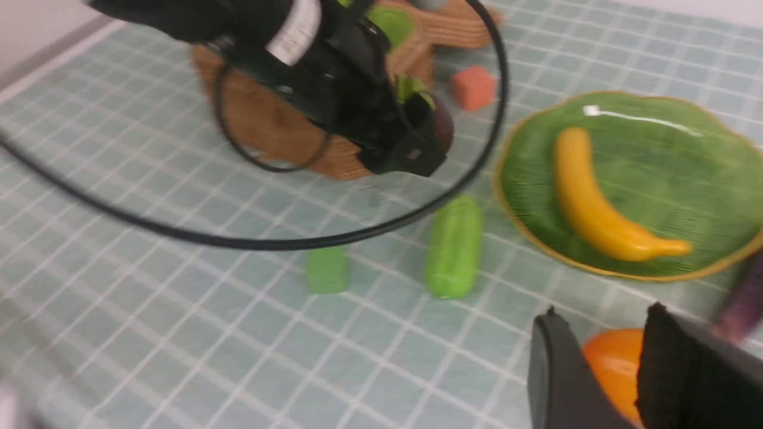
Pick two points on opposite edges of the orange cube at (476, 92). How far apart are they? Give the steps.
Actual size ≈ 5.2 cm
Endpoints: (466, 68), (483, 107)
Size in the image = √((483 − 466)² + (107 − 68)²) = 43 px
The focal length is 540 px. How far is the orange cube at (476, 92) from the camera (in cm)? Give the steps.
Depth = focal length × actual size / size in the image = 540 × 5.2 / 43 = 65.3 cm
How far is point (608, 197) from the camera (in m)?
0.56
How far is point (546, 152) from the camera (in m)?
0.60
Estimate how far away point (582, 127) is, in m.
0.60
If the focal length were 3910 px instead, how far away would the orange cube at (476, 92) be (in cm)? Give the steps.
Depth = focal length × actual size / size in the image = 3910 × 5.2 / 43 = 472.8 cm
